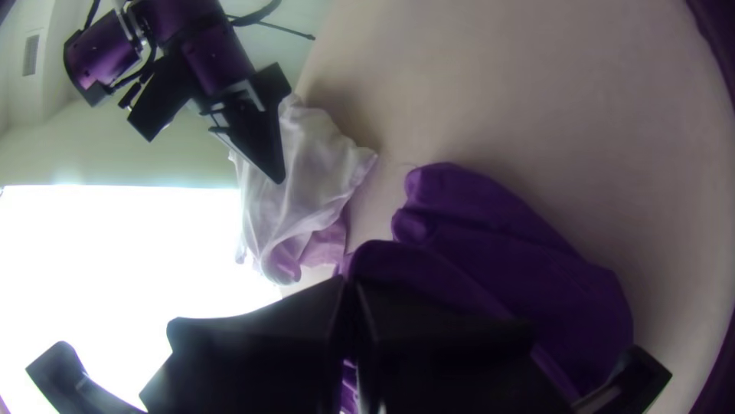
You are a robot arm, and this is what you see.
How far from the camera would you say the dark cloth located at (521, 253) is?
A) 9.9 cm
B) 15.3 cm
B
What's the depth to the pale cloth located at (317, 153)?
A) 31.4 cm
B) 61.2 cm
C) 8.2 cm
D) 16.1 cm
A
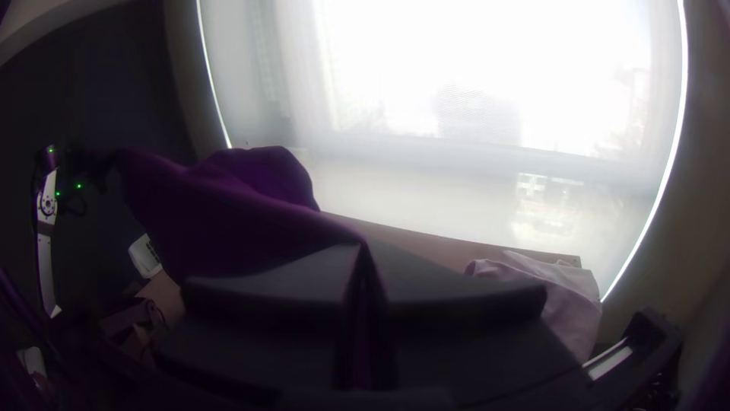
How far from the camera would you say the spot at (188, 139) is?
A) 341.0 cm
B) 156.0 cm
B
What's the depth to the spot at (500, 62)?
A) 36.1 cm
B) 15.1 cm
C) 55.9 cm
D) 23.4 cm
C
